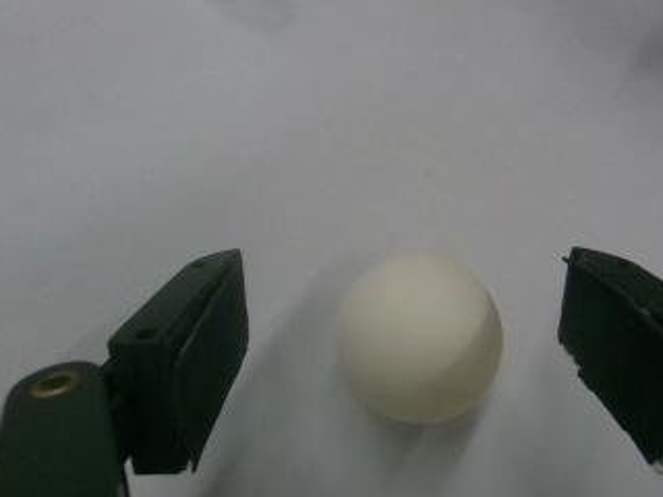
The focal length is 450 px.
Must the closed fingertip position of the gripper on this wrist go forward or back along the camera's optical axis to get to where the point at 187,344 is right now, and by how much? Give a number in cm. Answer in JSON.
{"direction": "back", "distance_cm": 4.2}

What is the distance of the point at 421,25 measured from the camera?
24.2cm

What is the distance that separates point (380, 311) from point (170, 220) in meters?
0.081

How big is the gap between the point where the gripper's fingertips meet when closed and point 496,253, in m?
0.059

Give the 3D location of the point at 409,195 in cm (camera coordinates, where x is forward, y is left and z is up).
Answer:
(16.5, -2.9, 2.0)

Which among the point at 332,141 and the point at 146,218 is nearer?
the point at 146,218

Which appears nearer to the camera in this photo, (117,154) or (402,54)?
(117,154)

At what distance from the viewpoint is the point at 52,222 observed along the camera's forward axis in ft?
0.453

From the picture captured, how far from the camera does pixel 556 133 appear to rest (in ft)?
0.662

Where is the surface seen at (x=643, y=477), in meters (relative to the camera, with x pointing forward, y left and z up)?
(0.115, -0.084, -0.062)

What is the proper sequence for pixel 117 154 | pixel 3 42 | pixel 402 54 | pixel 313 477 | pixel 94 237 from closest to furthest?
pixel 313 477, pixel 94 237, pixel 117 154, pixel 3 42, pixel 402 54

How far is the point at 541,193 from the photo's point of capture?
0.577ft

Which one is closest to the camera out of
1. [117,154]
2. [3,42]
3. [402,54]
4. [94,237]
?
[94,237]

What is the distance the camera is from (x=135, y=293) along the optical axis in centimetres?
12.8

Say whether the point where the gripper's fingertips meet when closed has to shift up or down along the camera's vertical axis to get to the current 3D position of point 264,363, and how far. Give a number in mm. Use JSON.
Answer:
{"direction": "down", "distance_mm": 24}

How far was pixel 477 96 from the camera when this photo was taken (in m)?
0.210

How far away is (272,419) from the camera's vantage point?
113mm

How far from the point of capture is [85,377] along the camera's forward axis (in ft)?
0.212

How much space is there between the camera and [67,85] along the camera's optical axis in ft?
0.576

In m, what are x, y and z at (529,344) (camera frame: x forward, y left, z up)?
(0.134, -0.061, -0.030)

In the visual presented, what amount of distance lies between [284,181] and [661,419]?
5.00 inches

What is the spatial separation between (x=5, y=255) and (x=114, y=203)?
0.032 meters

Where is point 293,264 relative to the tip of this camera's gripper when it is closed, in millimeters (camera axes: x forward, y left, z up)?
(29, 29, 2)

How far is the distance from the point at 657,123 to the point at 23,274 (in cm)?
28.0

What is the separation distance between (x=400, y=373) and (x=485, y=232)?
84 millimetres

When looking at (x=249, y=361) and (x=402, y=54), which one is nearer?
(x=249, y=361)

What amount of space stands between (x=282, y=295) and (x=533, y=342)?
7.8cm
